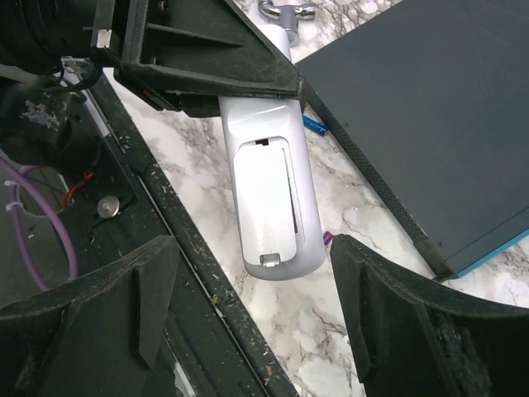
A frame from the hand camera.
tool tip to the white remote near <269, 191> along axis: 0.028 meters
